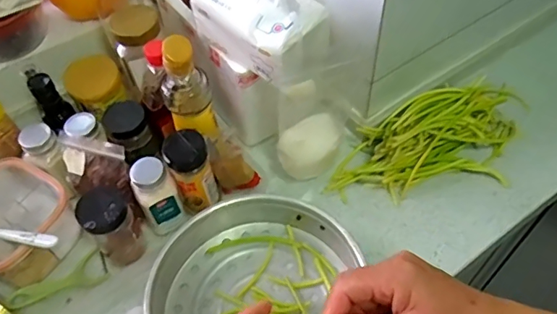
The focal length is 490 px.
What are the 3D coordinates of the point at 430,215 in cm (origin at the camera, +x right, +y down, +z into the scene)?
(20.9, 8.1, 67.6)

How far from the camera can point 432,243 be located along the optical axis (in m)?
0.65

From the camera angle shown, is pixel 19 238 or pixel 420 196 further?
pixel 420 196

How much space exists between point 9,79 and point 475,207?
72.5 centimetres

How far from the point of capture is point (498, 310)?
31.3cm

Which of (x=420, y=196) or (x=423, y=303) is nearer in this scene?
(x=423, y=303)

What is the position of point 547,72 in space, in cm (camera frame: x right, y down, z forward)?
(44.5, -13.9, 81.3)

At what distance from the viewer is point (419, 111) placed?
71.2 centimetres

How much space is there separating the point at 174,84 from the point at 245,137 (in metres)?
0.20

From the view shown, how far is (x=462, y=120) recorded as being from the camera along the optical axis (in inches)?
27.61

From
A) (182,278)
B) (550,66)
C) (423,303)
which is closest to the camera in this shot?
(423,303)

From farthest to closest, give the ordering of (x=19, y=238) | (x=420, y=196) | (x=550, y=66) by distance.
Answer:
1. (x=550, y=66)
2. (x=420, y=196)
3. (x=19, y=238)

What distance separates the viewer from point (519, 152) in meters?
0.74

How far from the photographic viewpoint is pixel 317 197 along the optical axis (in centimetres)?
69.7

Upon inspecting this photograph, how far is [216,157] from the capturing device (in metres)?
0.67

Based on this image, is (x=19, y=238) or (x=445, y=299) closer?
(x=445, y=299)

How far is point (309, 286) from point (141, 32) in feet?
1.31

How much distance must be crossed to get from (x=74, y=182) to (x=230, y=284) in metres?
0.24

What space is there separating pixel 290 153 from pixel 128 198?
0.739 feet

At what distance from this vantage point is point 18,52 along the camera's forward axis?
0.74 m

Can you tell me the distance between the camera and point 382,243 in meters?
0.66

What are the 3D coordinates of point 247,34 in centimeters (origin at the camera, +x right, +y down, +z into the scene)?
(-3.7, -14.4, 57.6)

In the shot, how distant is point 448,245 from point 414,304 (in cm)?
36.5
